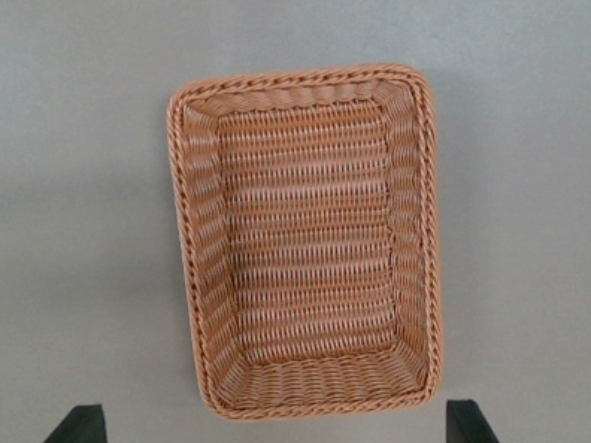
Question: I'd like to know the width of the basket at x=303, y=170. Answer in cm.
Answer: About 24.3 cm.

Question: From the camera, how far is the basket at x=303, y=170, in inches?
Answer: That's 23.5 in.

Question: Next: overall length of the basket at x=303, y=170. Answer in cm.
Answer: About 34.2 cm.

